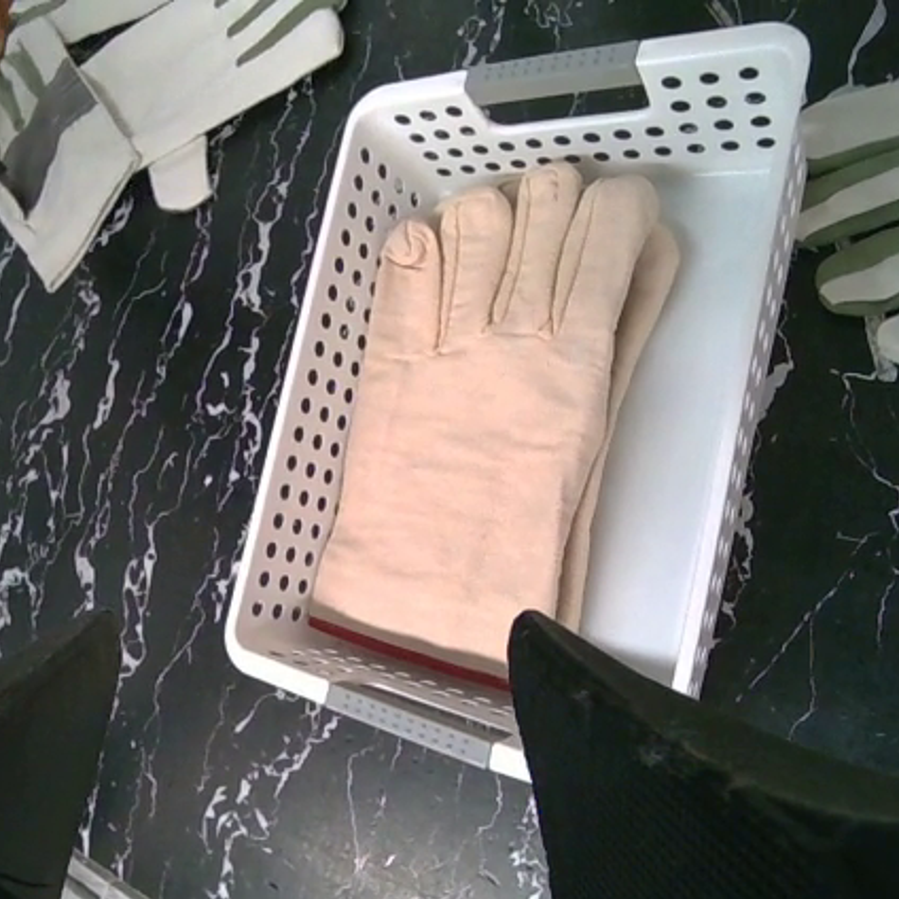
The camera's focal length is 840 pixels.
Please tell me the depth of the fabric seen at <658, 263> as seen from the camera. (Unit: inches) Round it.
15 in
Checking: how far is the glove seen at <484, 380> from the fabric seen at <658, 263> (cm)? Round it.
9 cm
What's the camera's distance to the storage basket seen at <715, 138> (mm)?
364 mm
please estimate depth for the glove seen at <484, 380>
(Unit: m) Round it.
0.40 m
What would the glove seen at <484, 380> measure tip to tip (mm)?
241 mm
